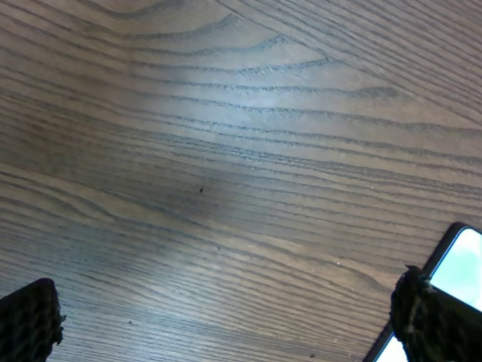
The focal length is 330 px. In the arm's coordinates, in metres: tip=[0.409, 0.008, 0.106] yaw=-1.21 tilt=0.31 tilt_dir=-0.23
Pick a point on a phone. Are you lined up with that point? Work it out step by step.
Phone: pixel (474, 267)
Going straight down, the gripper lands at: (185, 199)
Gap right in the picture ≈ 0.216 m
Gap up in the picture ≈ -0.058 m
Picture right, in the arm's axes = (cos(yaw), sin(yaw)) = (cos(-1.21), sin(-1.21)) = (0.353, -0.936)
Picture up, in the arm's axes = (-sin(yaw), cos(yaw)) = (0.936, 0.353)
Move = gap right · picture right + gap up · picture up = 0.216 · (0.353, -0.936) + (-0.058) · (0.936, 0.353) = (0.022, -0.223) m
New position = tip + move = (0.409, 0.008) + (0.022, -0.223) = (0.431, -0.215) m
Distance to move = √(0.022² + (-0.223)²) = 0.224 m
Lined up (within 0.02 m)? 0.224 ≥ 0.02, so no
